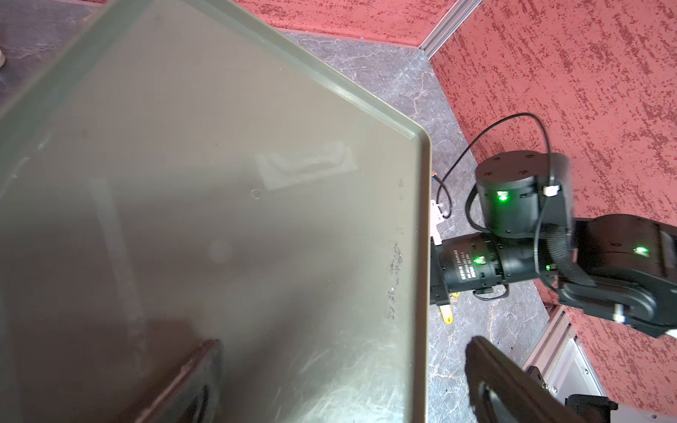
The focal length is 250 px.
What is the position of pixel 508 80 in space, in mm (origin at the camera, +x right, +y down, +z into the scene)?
(408, -294, 591)

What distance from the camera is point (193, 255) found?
108 millimetres

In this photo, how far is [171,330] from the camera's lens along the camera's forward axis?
0.317ft

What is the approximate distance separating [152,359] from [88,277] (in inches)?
1.38

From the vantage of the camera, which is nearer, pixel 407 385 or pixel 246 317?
pixel 246 317

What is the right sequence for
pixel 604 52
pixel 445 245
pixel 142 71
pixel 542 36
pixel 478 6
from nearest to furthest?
pixel 142 71 → pixel 445 245 → pixel 604 52 → pixel 542 36 → pixel 478 6

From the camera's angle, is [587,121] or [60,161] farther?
[587,121]

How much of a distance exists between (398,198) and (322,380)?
109mm

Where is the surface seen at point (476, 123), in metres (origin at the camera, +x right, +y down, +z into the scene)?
(0.376, -0.224, 0.673)

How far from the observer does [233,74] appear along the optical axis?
0.14 metres

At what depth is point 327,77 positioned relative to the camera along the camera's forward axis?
0.17 metres

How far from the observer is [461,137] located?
2.085ft

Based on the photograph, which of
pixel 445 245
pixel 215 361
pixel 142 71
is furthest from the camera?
pixel 445 245

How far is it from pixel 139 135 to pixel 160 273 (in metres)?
0.06

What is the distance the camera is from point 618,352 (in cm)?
55.9

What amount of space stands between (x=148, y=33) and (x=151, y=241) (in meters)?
0.10

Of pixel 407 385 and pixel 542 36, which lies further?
pixel 542 36

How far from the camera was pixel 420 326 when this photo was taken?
0.482 ft

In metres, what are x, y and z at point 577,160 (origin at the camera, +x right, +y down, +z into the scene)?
(0.513, -0.104, 0.528)

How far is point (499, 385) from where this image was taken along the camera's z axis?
0.248 ft

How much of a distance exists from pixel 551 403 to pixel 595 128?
0.67m

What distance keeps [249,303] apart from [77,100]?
10.7 centimetres

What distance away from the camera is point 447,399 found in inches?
15.28
